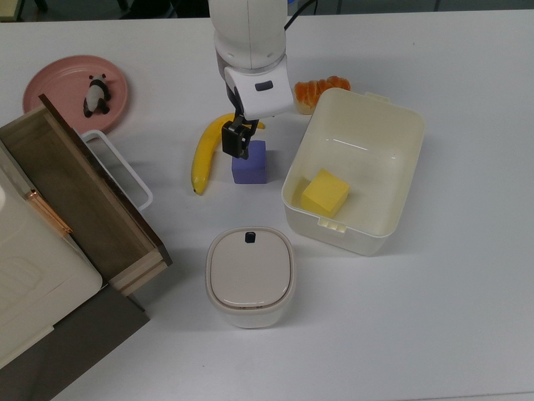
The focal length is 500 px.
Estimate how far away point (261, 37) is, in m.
0.549
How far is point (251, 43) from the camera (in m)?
0.556
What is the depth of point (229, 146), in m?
0.727
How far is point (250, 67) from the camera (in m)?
0.590
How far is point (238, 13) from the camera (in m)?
0.515
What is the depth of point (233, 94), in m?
0.663
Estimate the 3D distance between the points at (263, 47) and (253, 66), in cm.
2.8
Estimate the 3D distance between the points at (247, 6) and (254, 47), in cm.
6.4
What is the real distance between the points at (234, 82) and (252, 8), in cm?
11.3
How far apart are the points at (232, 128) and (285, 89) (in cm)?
11.9
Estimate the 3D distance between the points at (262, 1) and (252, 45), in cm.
6.3
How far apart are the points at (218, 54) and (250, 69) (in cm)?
4.4
